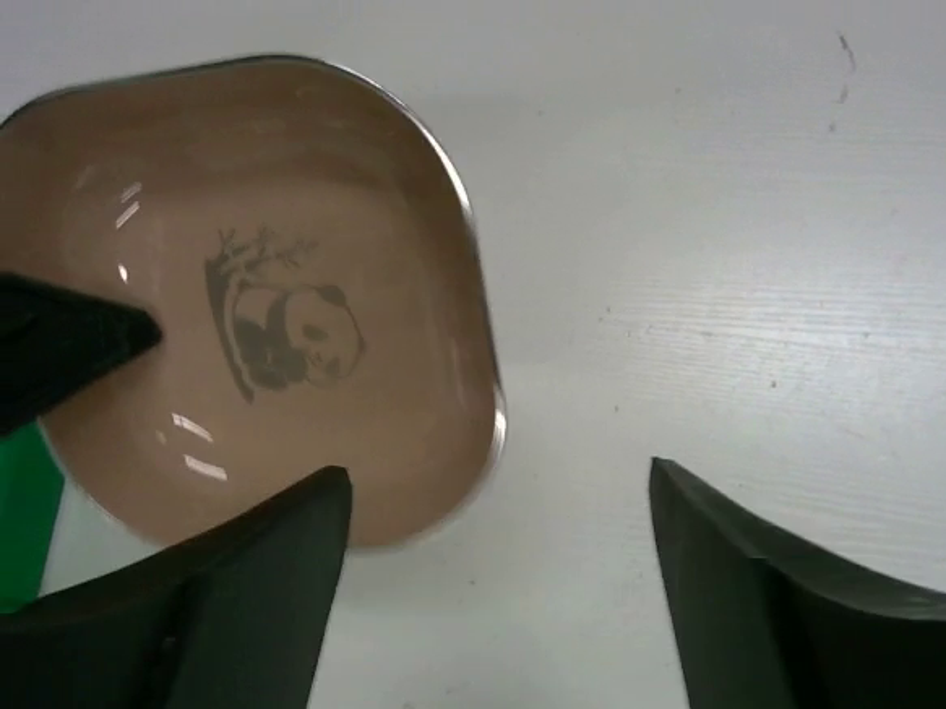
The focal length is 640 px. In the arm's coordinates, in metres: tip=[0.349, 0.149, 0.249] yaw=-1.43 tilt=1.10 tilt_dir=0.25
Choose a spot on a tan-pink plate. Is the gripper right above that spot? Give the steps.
Tan-pink plate: at (262, 201)
Going straight down, the gripper lands at: (601, 508)
Error right in the image ≈ -0.088 m
Error up in the image ≈ 0.095 m
Image right, in the arm's axes = (cos(yaw), sin(yaw)) = (cos(-1.43), sin(-1.43)) = (0.140, -0.990)
Image up, in the arm's axes = (-sin(yaw), cos(yaw)) = (0.990, 0.140)
Move = error right × image right + error up × image up = -0.088 × (0.140, -0.990) + 0.095 × (0.990, 0.140) = (0.082, 0.100) m
Goal = tip + move = (0.349, 0.149) + (0.082, 0.100) = (0.431, 0.249) m
Distance to move = √(0.082² + 0.100²) = 0.129 m
Lined up (within 0.02 m)? 0.129 ≥ 0.02, so no
